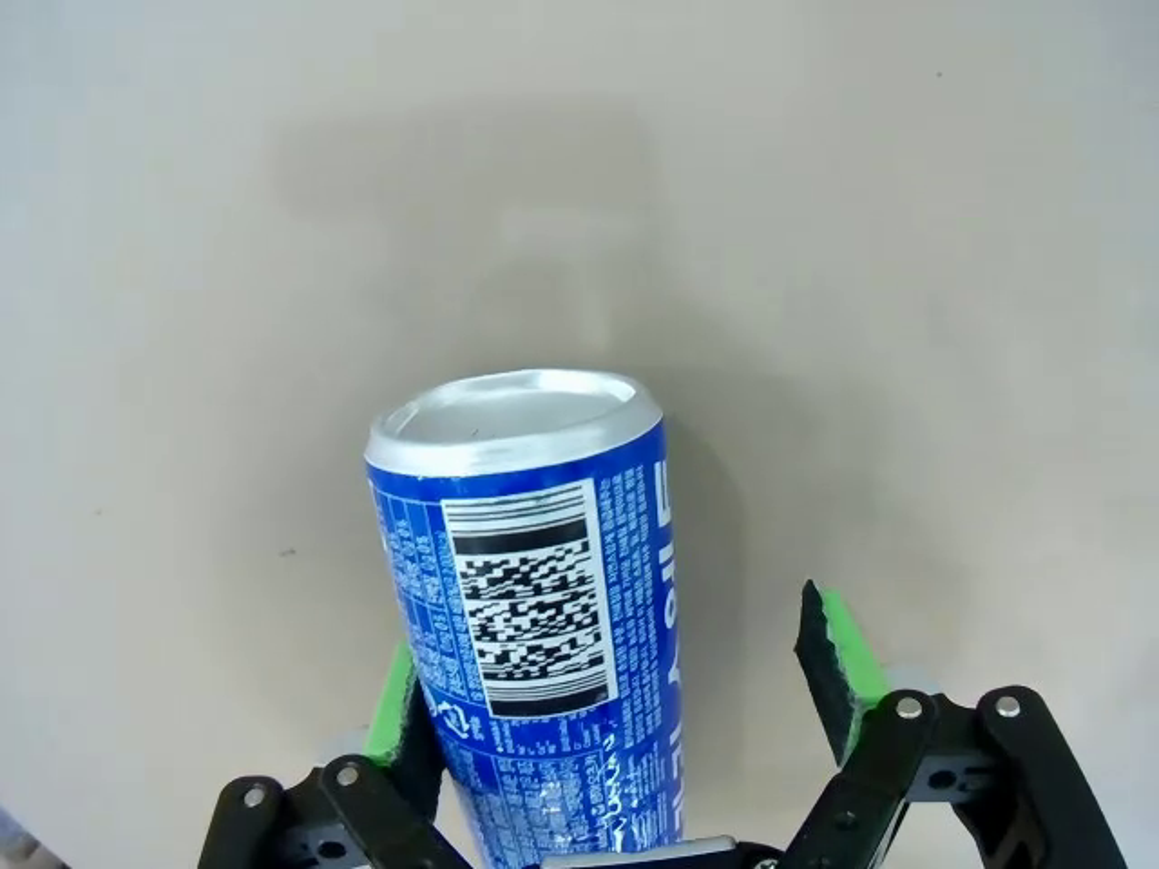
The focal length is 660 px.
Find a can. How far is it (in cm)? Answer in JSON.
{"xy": [520, 480], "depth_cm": 9.1}
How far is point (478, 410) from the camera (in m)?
0.108
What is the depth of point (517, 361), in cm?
13.8
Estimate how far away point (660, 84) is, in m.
0.122
